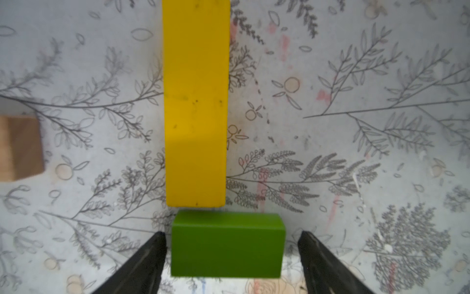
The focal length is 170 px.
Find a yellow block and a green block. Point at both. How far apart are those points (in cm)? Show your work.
Yellow block: at (196, 20), depth ≈ 7.2 cm
Green block: at (222, 244), depth ≈ 8.5 cm
Difference across the image ≈ 9.8 cm
Depth difference = 8.5 - 7.2 = 1.3 cm
Total distance = √(difference across the image² + depth difference²) = √(9.8² + 1.3²) = 9.9 cm
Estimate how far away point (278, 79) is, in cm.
9.1
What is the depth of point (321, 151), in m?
0.10
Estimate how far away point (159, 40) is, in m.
0.09
